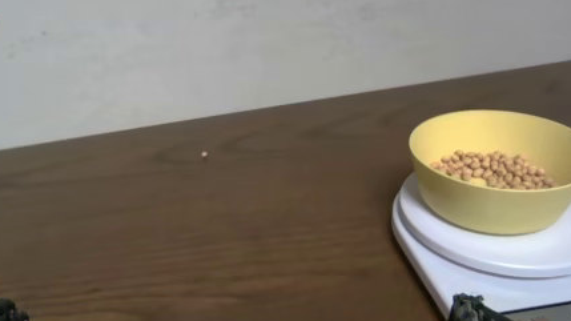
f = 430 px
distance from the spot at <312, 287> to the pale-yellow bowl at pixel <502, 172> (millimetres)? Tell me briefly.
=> Around 173 mm, point to point.
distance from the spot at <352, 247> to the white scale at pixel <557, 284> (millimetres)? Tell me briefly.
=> Somewhere around 137 mm.
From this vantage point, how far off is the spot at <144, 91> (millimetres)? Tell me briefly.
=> Approximately 570 mm.
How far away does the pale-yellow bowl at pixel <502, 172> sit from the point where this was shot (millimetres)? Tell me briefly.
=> It's about 354 mm away.
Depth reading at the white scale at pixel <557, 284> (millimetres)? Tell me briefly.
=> Maybe 289 mm.
